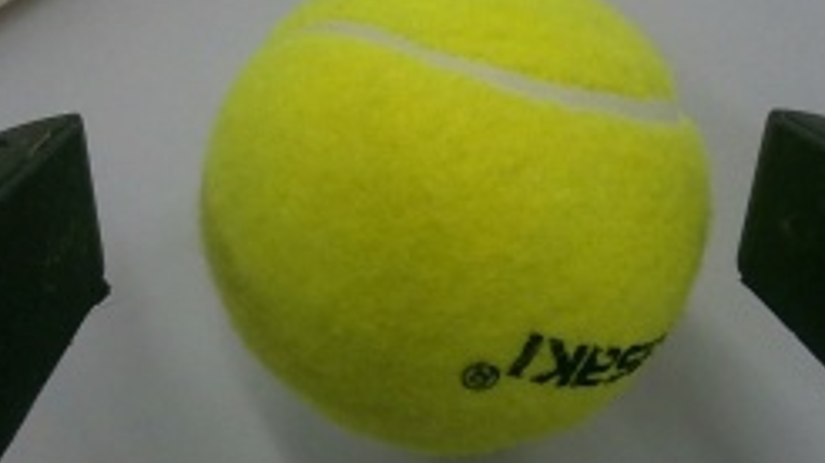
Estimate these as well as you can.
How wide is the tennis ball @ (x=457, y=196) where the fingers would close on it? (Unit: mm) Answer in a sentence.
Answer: Width-wise, the tennis ball @ (x=457, y=196) comes in at 58 millimeters.
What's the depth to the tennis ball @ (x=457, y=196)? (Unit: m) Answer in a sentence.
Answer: The tennis ball @ (x=457, y=196) is at a depth of 0.073 meters.
